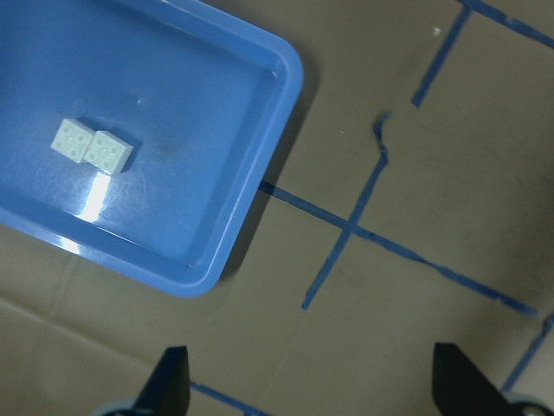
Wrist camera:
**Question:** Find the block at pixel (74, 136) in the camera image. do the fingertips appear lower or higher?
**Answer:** Lower

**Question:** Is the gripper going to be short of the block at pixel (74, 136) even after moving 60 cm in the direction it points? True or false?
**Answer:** False

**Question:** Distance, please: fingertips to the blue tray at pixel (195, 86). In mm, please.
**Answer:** 308

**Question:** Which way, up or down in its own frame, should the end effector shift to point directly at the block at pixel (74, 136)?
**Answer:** up

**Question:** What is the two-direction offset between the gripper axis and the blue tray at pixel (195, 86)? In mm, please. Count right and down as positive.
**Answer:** -95, -155

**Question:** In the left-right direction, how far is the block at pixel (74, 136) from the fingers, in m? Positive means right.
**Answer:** -0.212

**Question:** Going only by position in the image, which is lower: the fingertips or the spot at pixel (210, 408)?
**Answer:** The spot at pixel (210, 408)

